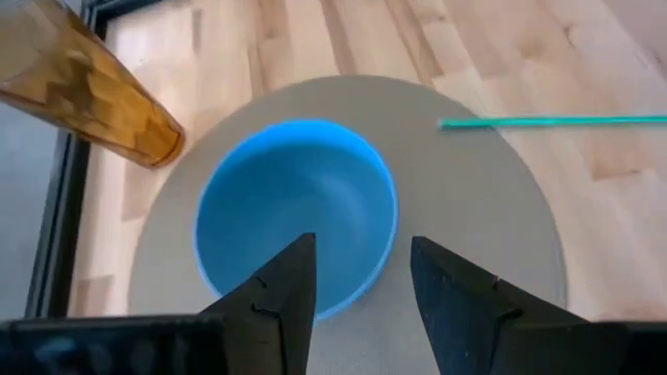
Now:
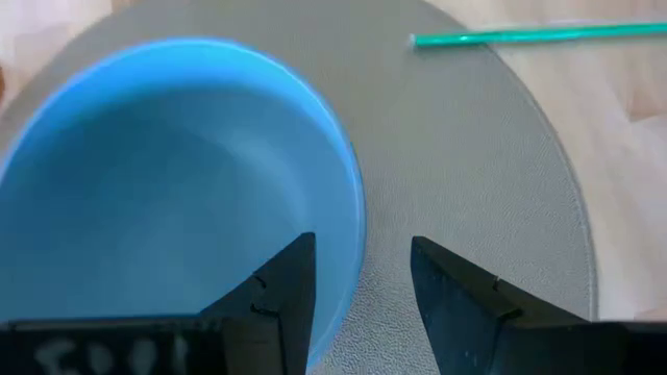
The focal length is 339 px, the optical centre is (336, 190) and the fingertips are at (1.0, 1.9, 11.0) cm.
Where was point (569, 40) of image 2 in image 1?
[549, 126]
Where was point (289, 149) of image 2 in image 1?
[357, 186]
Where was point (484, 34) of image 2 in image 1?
[489, 120]
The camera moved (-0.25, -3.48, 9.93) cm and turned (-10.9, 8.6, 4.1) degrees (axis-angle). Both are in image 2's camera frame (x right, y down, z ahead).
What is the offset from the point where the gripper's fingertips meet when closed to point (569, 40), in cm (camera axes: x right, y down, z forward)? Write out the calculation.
In image 1: (549, 126)
Lens distortion: small
Without the rotation = (549, 126) rotated by (10.9, -8.6, -4.1) degrees = (486, 50)
Disparity in x = 486 - 569 = -83 px
Pixels from centre = 486 - 336 = 150 px
Depth = (focal length * move right - pixels from centre * move ahead) / disparity = (339 * (-0.25) - 150 * 9.93) / (-83) = (-84.75 - 1489.5) / (-83) = -1574.25 / (-83) = 19.0 cm
Right of the camera ≈ 13.3 cm
Down from the camera ≈ -8.5 cm
From the fingertips = (right, down, depth) - fingertips = (13.3, -8.5, 19.0) - (1.0, 1.9, 11.0) = (12.3, -10.4, 8.0) cm
If I closed now, would that point be between the fingertips? no
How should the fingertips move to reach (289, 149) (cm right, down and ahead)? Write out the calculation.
In image 1: (357, 186)
Lens distortion: small
Without the rotation = (357, 186) rotated by (10.9, -8.6, -4.1) degrees = (303, 121)
Disparity in y = 121 - 149 = -28 px
Pixels from centre = 121 - 190 = -69 px
Depth = (focal length * move down - pixels from centre * move ahead) / disparity = (339 * (-3.48) - (-69) * 9.93) / (-28) = (-1179.72 - (-685.17)) / (-28) = -494.55 / (-28) = 17.7 cm
Right of the camera = (x - centre x) * depth / focal length = (289 - 336) * 17.7 / 339 = -2.5 cm
Down from the camera = (y - centre y) * depth / focal length = (149 - 190) * 17.7 / 339 = -2.1 cm
From the fingertips = (right, down, depth) - fingertips = (-2.5, -2.1, 17.7) - (1.0, 1.9, 11.0) = (-3.5, -4.0, 6.7) cm
If I closed now, would that point be between the fingertips? no
